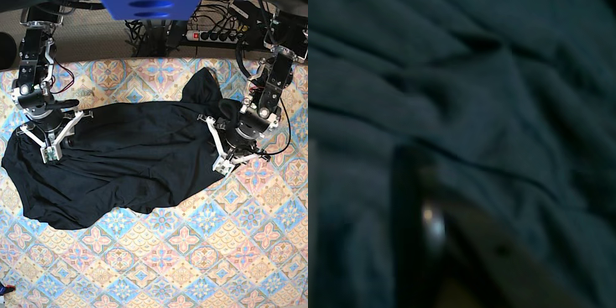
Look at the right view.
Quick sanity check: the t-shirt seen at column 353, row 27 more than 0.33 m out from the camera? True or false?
False.

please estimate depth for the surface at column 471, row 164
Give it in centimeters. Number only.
19.8

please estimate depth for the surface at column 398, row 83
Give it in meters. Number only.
0.196

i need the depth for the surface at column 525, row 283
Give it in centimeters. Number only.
7.3

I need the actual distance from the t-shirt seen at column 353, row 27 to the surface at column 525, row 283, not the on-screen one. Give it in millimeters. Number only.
150

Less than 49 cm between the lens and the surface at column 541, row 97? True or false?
True.

